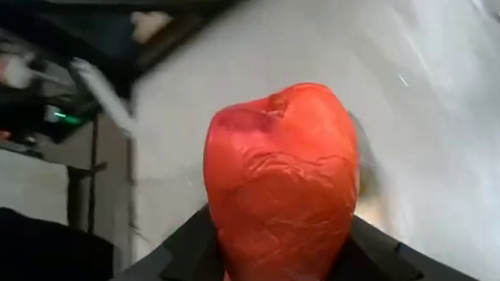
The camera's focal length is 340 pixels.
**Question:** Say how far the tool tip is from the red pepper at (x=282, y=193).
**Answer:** 4 centimeters

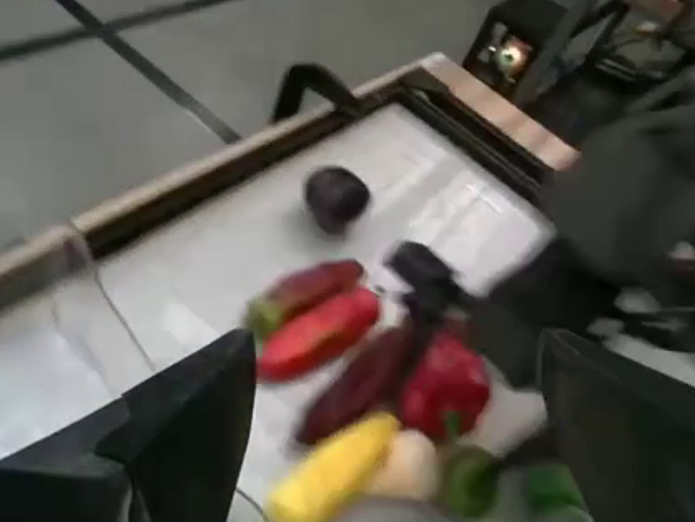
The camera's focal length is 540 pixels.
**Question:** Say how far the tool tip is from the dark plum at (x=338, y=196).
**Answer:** 40 centimeters

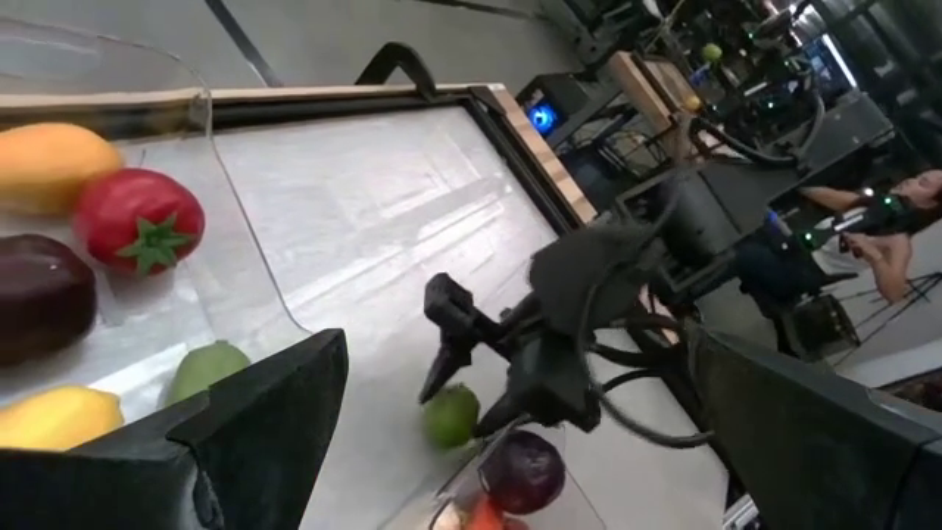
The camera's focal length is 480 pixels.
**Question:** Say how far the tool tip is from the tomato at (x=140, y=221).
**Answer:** 27 centimeters

